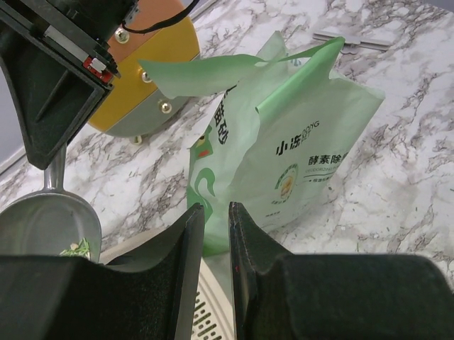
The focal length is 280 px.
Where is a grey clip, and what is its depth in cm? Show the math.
Pixel: (353, 42)
Edge pixels: (349, 53), (352, 35)
Size in the image = sqrt((352 - 349)^2 + (53 - 35)^2) = 18 px
Real size ≈ 3.7 cm
Depth = focal length * real size / size in the image = 280 * 3.7 / 18 = 57.6 cm
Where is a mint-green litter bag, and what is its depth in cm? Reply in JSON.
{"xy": [289, 118], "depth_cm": 22.5}
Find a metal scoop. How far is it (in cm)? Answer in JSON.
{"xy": [51, 219], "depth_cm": 24.8}
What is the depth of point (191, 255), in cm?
10.2
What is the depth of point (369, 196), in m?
0.429
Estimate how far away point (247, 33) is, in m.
0.623
